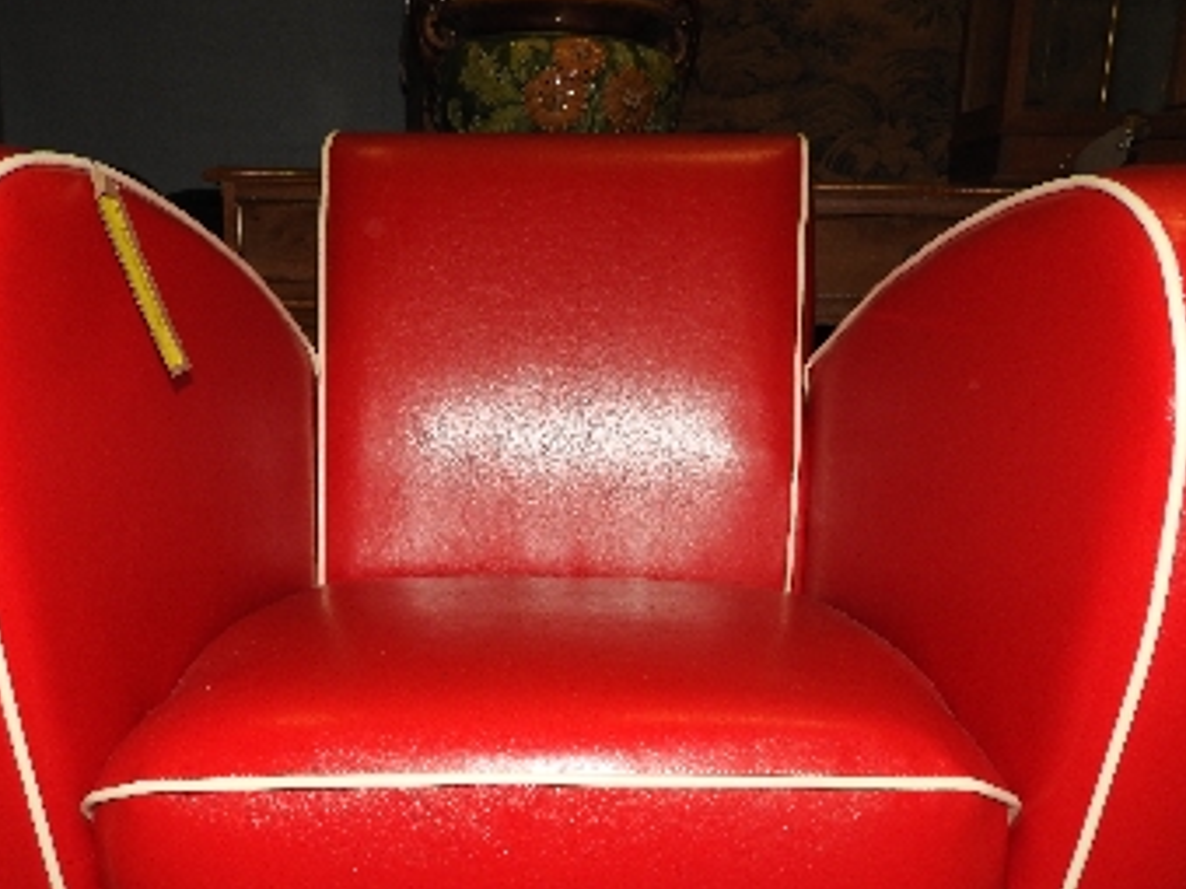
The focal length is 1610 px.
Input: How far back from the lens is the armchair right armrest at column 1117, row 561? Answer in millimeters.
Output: 897
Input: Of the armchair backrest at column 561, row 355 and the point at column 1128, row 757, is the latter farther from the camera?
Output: No
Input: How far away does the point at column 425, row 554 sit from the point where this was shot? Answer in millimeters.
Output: 1400
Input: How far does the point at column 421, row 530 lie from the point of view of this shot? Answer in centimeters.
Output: 140.2
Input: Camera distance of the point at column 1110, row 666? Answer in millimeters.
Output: 909
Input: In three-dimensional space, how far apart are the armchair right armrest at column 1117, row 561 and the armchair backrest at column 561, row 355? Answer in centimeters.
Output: 62.1
